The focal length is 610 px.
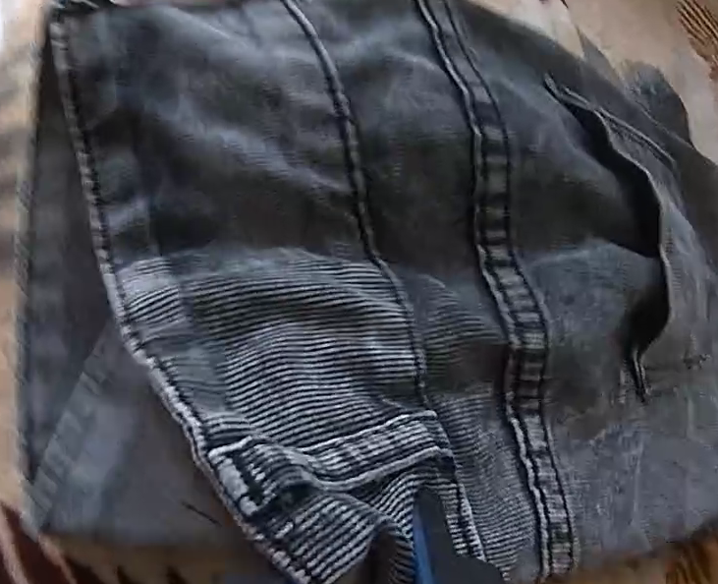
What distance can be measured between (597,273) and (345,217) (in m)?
0.09

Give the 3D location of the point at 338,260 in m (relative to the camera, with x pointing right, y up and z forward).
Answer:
(-0.005, 0.008, 0.145)

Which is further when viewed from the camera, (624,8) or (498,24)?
(624,8)

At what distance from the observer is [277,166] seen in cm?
14.1

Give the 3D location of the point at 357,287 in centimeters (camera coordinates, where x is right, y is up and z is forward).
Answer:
(0.0, 0.1, 14.2)

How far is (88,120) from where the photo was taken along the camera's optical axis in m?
0.13

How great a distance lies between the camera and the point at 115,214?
12.9 cm

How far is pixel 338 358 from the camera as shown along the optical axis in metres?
0.13

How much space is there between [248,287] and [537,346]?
79mm

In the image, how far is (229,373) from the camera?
0.396ft

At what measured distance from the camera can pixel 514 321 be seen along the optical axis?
158mm

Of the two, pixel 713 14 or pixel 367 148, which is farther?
pixel 713 14

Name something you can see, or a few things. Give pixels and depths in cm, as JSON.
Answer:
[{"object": "grey corduroy pants", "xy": [367, 268], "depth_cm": 14.7}]

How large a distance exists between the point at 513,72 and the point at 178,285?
0.13m

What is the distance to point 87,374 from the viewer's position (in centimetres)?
13.6

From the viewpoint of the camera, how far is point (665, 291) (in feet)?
0.67

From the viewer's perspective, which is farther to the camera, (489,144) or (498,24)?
(498,24)

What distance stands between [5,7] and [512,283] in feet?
2.54
